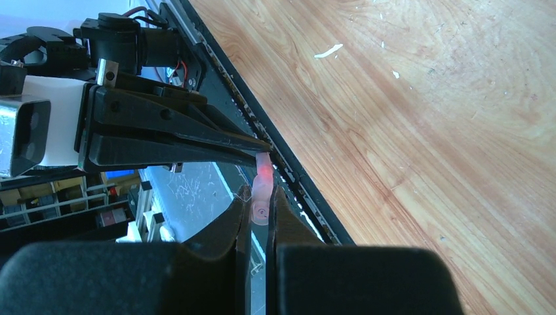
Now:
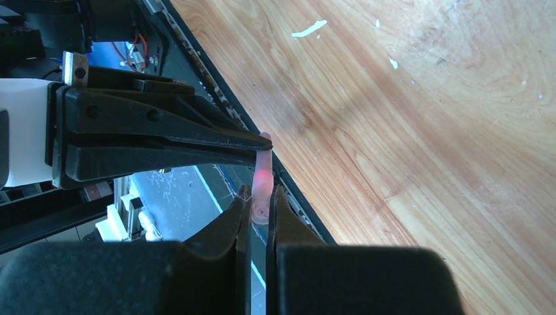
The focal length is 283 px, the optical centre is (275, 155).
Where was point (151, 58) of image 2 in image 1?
[190, 81]
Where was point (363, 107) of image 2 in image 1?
[372, 110]
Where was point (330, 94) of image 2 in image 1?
[345, 102]
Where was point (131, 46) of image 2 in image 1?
[172, 71]
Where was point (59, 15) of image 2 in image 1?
[121, 43]
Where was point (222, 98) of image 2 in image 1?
[250, 114]
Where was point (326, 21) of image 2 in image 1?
[342, 45]
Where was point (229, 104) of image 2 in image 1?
[256, 119]
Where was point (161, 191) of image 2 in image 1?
[185, 204]
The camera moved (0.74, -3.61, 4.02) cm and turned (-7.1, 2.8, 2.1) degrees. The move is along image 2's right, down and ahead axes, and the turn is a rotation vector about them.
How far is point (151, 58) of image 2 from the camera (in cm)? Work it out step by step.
In image 1: (190, 81)
Lens distortion: small
Corrected for the turn = (190, 81) rotated by (7.1, -2.8, -2.1) degrees = (167, 44)
Disparity in x = 167 - 151 = 16 px
Pixels from centre = 167 - 275 = -108 px
Depth = (focal length · move right - pixels from centre · move ahead) / disparity = (283 · 0.74 - (-108) · 4.02) / 16 = (209.42 - (-434.16)) / 16 = 643.58 / 16 = 40.2 cm
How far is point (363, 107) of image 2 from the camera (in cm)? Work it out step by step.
In image 1: (372, 110)
Lens distortion: small
Corrected for the turn = (372, 110) rotated by (7.1, -2.8, -2.1) degrees = (357, 71)
Disparity in y = 71 - 107 = -36 px
Pixels from centre = 71 - 155 = -84 px
Depth = (focal length · move down - pixels from centre · move ahead) / disparity = (283 · (-3.61) - (-84) · 4.02) / (-36) = (-1021.63 - (-337.68)) / (-36) = -683.95 / (-36) = 19.0 cm
